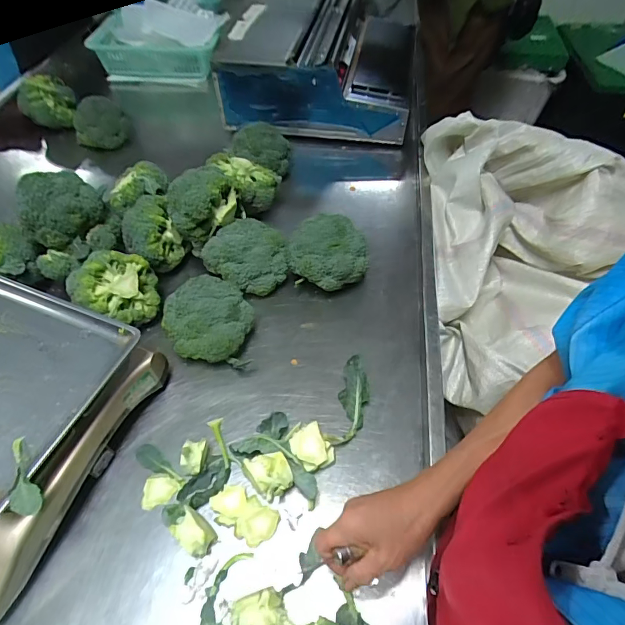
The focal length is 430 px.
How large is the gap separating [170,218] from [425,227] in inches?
18.50

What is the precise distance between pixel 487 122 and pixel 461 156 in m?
0.08

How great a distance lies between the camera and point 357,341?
666 mm

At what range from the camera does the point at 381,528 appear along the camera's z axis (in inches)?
14.89

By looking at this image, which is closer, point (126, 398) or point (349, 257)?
point (126, 398)

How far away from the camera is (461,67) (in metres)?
1.33

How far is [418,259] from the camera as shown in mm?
798

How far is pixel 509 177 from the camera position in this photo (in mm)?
904

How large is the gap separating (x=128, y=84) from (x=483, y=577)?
4.050 ft

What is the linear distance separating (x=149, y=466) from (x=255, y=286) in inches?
12.04

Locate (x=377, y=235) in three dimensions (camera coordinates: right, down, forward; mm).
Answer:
(127, -151, 834)

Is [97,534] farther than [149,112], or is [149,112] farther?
[149,112]

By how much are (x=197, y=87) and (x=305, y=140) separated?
1.098 feet

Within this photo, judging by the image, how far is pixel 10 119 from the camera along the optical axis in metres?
0.95

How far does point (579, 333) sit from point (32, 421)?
539mm

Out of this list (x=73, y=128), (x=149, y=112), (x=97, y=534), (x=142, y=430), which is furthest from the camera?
(x=149, y=112)

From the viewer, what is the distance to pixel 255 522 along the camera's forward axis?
1.603 ft

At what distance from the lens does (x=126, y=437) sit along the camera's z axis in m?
0.57

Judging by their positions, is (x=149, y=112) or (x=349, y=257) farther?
(x=149, y=112)

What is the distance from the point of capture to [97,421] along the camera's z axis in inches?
20.14

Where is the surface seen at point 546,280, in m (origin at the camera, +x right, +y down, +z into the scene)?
(0.462, -0.064, 0.840)

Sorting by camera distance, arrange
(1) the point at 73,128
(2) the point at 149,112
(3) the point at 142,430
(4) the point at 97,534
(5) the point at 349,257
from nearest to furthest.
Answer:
(4) the point at 97,534 → (3) the point at 142,430 → (5) the point at 349,257 → (1) the point at 73,128 → (2) the point at 149,112

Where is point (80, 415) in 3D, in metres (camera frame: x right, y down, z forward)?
(-0.263, 0.116, 0.481)
